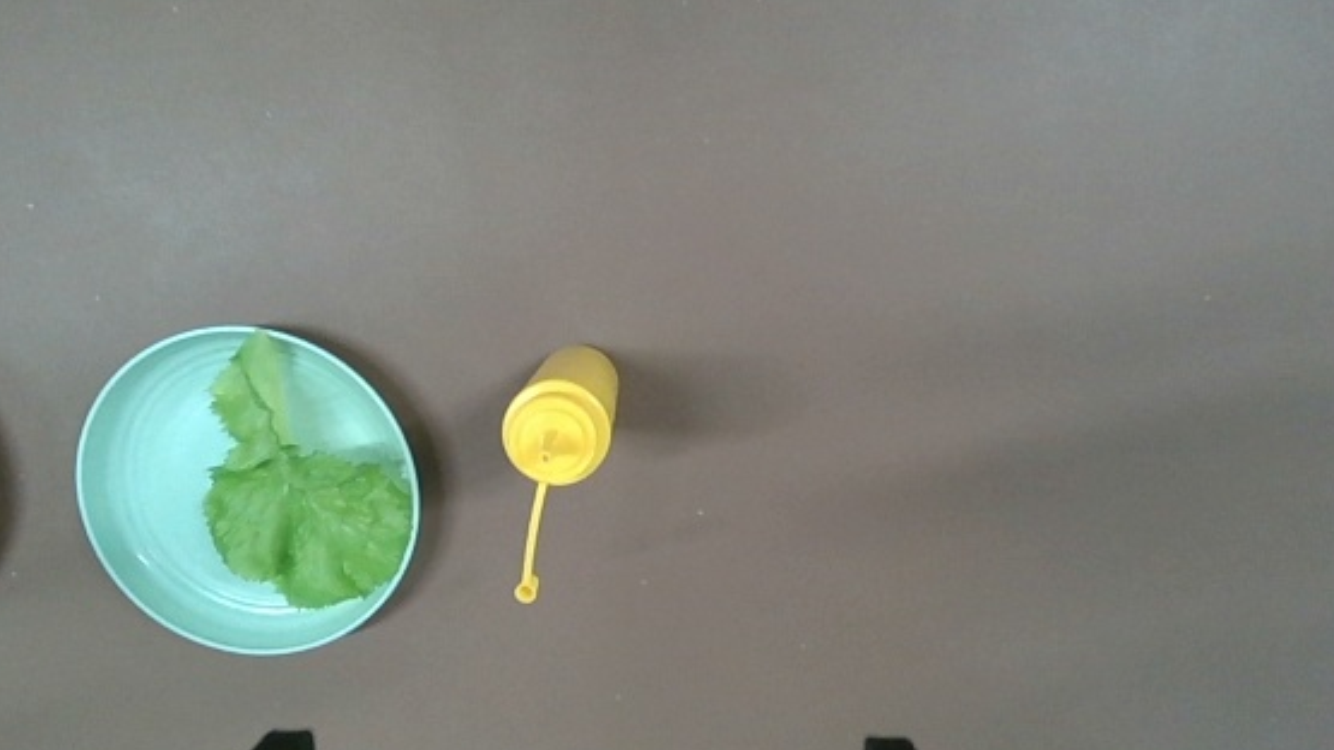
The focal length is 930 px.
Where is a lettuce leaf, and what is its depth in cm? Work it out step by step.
Position in the image: (304, 522)
Endpoints: (222, 422), (374, 590)
Size in pixels = √((374 − 222)² + (590 − 422)²) = 227 px
Physical size ≈ 13.2 cm
Depth = focal length × physical size / size in pixels = 930 × 13.2 / 227 = 54.1 cm
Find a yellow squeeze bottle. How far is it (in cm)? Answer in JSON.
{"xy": [561, 421], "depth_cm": 40.3}
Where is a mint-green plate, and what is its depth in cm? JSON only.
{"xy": [155, 441], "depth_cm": 55.0}
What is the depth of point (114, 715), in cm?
59.6
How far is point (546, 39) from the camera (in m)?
0.509
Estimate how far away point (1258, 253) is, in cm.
53.0
